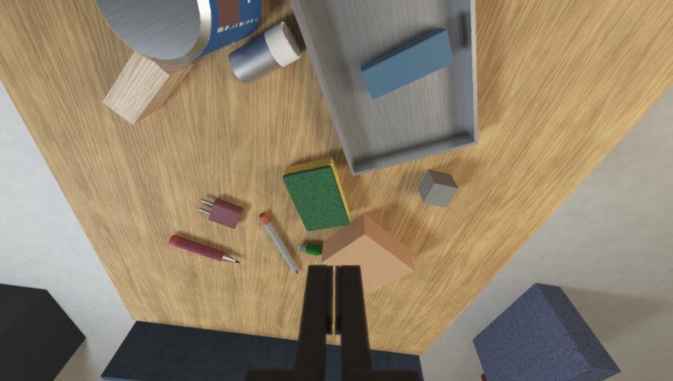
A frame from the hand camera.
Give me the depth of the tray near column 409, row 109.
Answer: Close to 29.6 centimetres.
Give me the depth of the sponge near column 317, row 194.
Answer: Close to 34.4 centimetres.
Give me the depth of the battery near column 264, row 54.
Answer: Close to 24.0 centimetres.
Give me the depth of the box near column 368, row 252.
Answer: Close to 38.3 centimetres.
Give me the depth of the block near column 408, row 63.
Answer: Close to 24.6 centimetres.
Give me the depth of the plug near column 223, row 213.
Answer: Close to 38.6 centimetres.
